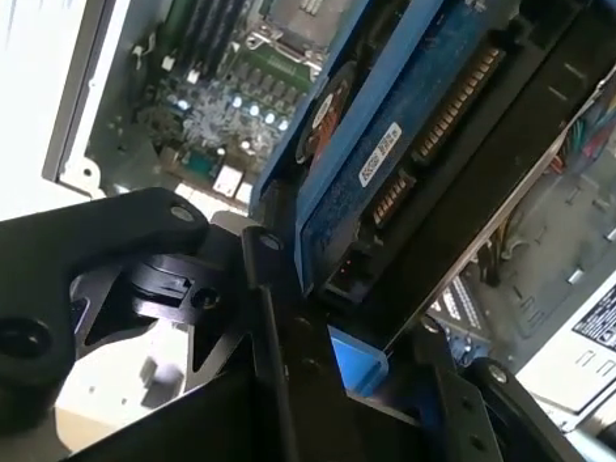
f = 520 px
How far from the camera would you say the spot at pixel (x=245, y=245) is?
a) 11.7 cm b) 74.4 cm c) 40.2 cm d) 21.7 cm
a
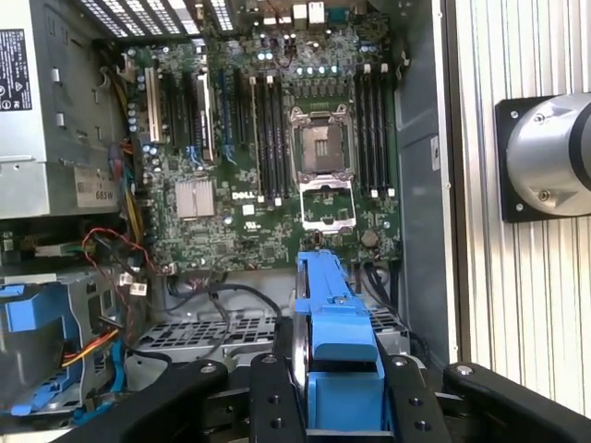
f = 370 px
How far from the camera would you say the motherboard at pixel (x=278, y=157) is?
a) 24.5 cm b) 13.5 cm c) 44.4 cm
c
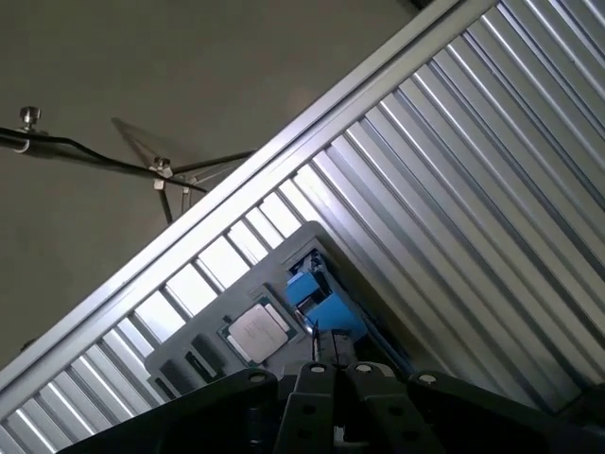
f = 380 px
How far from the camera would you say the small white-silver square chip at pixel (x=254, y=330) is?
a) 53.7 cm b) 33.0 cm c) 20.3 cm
b
